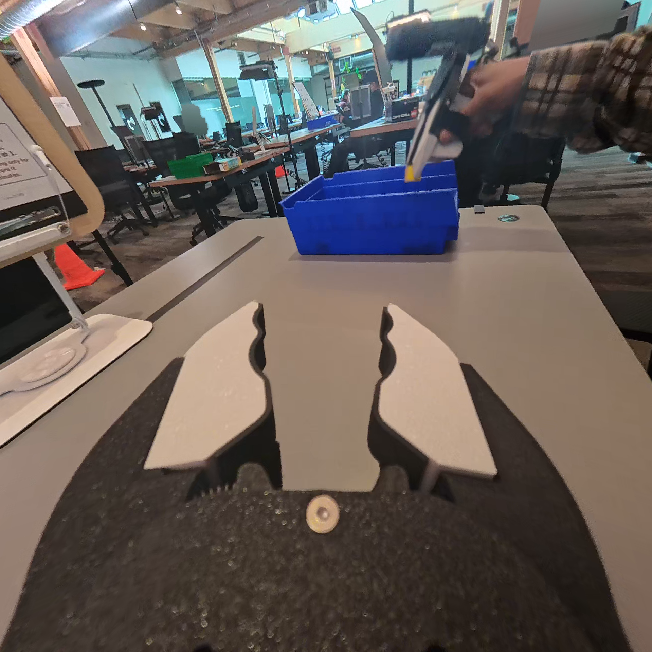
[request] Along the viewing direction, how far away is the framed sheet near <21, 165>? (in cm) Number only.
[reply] 30.4
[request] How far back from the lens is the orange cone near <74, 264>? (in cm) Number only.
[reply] 261.2
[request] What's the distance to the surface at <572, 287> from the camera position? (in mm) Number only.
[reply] 334
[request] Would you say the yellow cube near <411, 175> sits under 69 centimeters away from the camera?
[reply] Yes
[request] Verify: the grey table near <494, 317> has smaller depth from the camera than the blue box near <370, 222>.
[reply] Yes
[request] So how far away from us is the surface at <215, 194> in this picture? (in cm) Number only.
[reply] 244.5
